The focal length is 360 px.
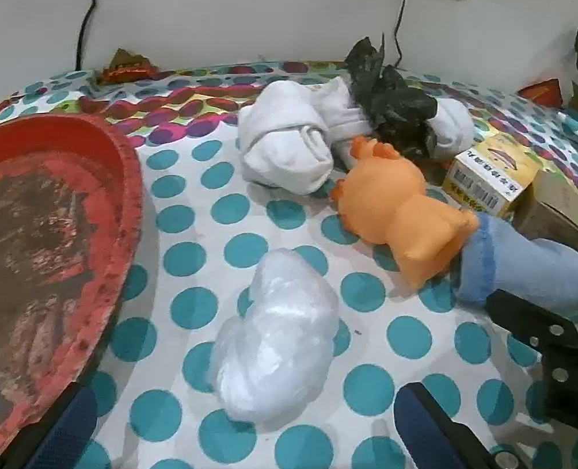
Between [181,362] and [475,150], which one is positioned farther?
[475,150]

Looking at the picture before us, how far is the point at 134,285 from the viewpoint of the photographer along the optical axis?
0.176 metres

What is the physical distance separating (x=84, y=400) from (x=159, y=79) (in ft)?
1.175

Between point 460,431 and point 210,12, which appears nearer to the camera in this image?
point 460,431

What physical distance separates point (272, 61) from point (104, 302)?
349 mm

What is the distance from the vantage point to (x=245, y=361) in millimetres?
120

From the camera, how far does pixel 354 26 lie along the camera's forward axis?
359 millimetres

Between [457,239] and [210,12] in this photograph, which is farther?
[210,12]

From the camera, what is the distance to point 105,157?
0.226 m

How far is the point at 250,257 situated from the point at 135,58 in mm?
312

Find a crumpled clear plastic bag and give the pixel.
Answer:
(276, 339)

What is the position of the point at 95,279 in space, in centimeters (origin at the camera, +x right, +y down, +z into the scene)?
(-10.7, 2.3, 17.6)

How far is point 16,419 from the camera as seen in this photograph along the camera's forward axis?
0.115 meters

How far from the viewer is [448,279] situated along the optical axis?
19.1cm

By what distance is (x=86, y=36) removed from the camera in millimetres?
322

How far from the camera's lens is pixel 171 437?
12.6 centimetres

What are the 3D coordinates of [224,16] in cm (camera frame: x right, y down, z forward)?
(-6.3, -24.7, 33.9)

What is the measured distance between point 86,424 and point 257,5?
1.320 feet
